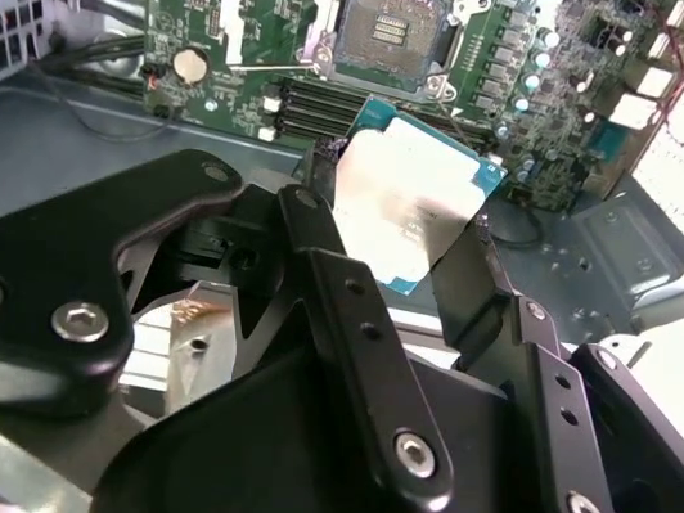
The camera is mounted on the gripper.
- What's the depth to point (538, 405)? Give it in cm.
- 8.6 centimeters
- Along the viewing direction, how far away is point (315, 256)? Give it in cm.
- 9.3 centimeters
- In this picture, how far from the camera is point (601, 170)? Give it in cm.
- 32.8 centimeters
